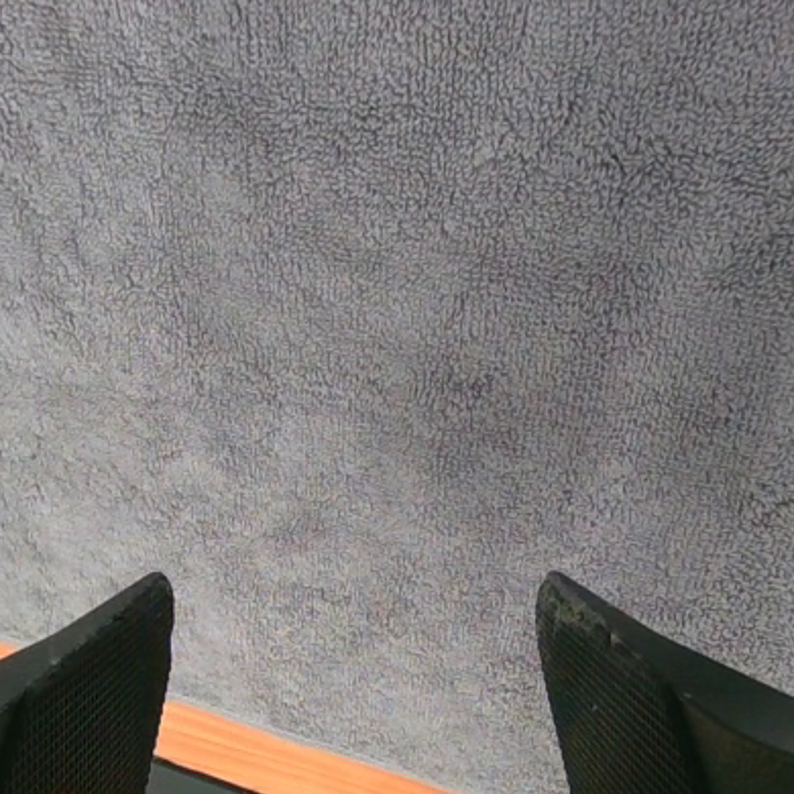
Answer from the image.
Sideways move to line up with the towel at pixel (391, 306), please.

right by 0.007 meters

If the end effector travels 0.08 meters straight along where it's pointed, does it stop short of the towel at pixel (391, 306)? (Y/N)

N

